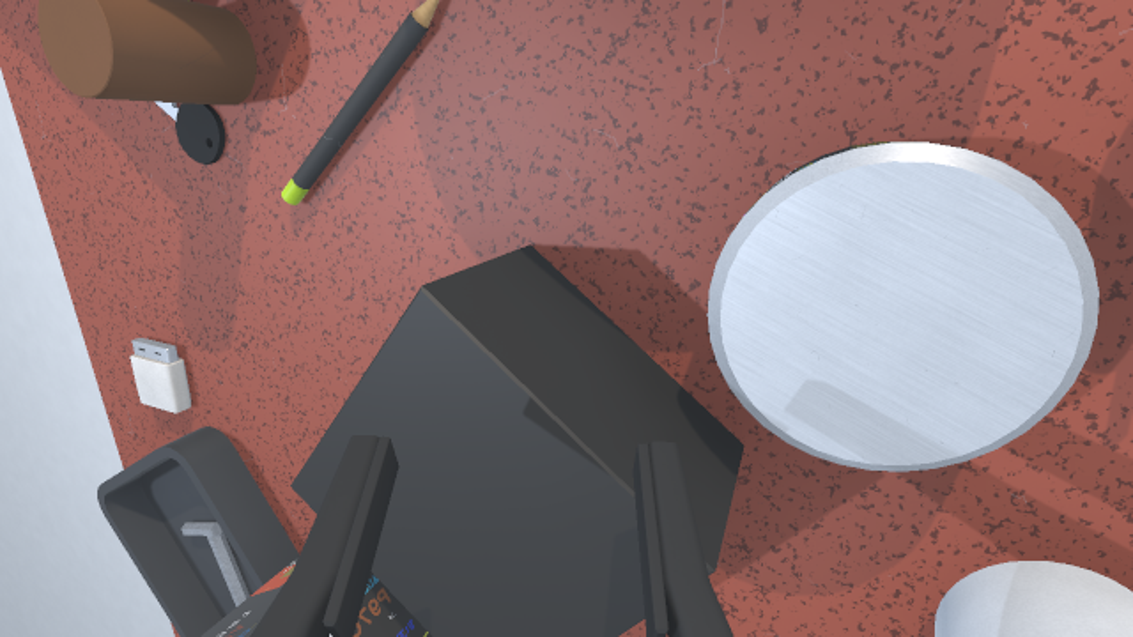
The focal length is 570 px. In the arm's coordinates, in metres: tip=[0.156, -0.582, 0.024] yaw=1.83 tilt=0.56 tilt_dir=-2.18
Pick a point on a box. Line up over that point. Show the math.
Box: at (521, 455)
Where the gripper would land: (633, 328)
Offset right in the picture ≈ -0.011 m
Offset up in the picture ≈ -0.017 m
Picture right, in the arm's axes = (cos(yaw), sin(yaw)) = (cos(1.83), sin(1.83)) = (-0.256, 0.967)
Picture up, in the arm's axes = (-sin(yaw), cos(yaw)) = (-0.967, -0.256)
Move = offset right · picture right + offset up · picture up = -0.011 · (-0.256, 0.967) + (-0.017) · (-0.967, -0.256) = (0.019, -0.006) m
Target = tip + move = (0.156, -0.582) + (0.019, -0.006) = (0.175, -0.588) m
Length of the move = √(0.019² + (-0.006)²) = 0.01992 m
Lined up before the move (within 0.02 m)? 0.01992 < 0.02, so yes
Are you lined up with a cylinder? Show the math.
Cylinder: at (149, 50)
Where the gripper would land: (633, 328)
Offset right in the picture ≈ -0.165 m
Offset up in the picture ≈ 0.088 m
Picture right, in the arm's axes = (cos(yaw), sin(yaw)) = (cos(1.83), sin(1.83)) = (-0.256, 0.967)
Picture up, in the arm's axes = (-sin(yaw), cos(yaw)) = (-0.967, -0.256)
Move = offset right · picture right + offset up · picture up = -0.165 · (-0.256, 0.967) + 0.088 · (-0.967, -0.256) = (-0.043, -0.182) m
Target = tip + move = (0.156, -0.582) + (-0.043, -0.182) = (0.113, -0.764) m
Length of the move = √((-0.043)² + (-0.182)²) = 0.187 m
Lined up (within 0.02 m)? 0.187 ≥ 0.02, so no
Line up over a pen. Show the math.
Pen: at (360, 101)
Where the gripper would land: (633, 328)
Offset right in the picture ≈ -0.108 m
Offset up in the picture ≈ 0.074 m
Picture right, in the arm's axes = (cos(yaw), sin(yaw)) = (cos(1.83), sin(1.83)) = (-0.256, 0.967)
Picture up, in the arm's axes = (-sin(yaw), cos(yaw)) = (-0.967, -0.256)
Move = offset right · picture right + offset up · picture up = -0.108 · (-0.256, 0.967) + 0.074 · (-0.967, -0.256) = (-0.044, -0.123) m
Target = tip + move = (0.156, -0.582) + (-0.044, -0.123) = (0.112, -0.705) m
Length of the move = √((-0.044)² + (-0.123)²) = 0.131 m
Lined up before the move (within 0.02 m)? 0.131 ≥ 0.02, so no
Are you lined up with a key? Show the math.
Key: at (197, 130)
Where the gripper would land: (633, 328)
Offset right in the picture ≈ -0.203 m
Offset up in the picture ≈ 0.062 m
Picture right, in the arm's axes = (cos(yaw), sin(yaw)) = (cos(1.83), sin(1.83)) = (-0.256, 0.967)
Picture up, in the arm's axes = (-sin(yaw), cos(yaw)) = (-0.967, -0.256)
Move = offset right · picture right + offset up · picture up = -0.203 · (-0.256, 0.967) + 0.062 · (-0.967, -0.256) = (-0.008, -0.212) m
Target = tip + move = (0.156, -0.582) + (-0.008, -0.212) = (0.148, -0.794) m
Length of the move = √((-0.008)² + (-0.212)²) = 0.212 m
Lined up (within 0.02 m)? 0.212 ≥ 0.02, so no
